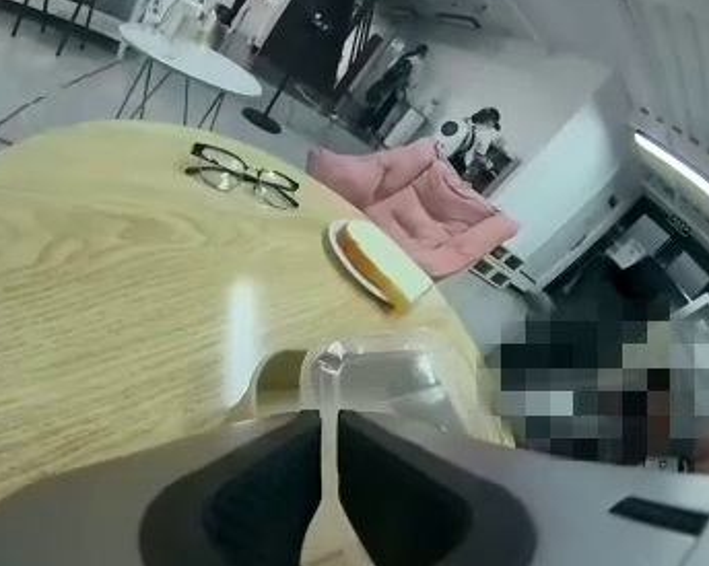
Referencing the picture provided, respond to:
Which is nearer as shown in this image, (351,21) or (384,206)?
(384,206)

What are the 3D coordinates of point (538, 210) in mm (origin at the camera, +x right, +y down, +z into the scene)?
(2205, -819, 3403)

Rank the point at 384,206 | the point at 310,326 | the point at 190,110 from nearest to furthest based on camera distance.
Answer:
the point at 310,326 < the point at 384,206 < the point at 190,110

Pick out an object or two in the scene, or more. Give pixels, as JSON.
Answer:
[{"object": "container", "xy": [390, 373]}]

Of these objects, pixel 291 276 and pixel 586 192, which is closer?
pixel 291 276

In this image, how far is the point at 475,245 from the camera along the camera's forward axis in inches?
48.06

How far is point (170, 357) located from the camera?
0.163 metres

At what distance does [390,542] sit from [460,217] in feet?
4.522

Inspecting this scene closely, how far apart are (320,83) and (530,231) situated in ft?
12.362

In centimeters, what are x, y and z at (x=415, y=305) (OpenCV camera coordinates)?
(8.1, 3.1, 41.4)

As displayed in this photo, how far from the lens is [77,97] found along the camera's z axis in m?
1.170

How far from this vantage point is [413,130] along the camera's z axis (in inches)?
159.10

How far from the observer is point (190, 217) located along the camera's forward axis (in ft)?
0.807

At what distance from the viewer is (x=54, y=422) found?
10.1 cm

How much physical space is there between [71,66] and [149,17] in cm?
152.9

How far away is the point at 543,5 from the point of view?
7.436 feet

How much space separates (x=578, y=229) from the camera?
3834 millimetres

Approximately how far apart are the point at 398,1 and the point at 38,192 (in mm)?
6173
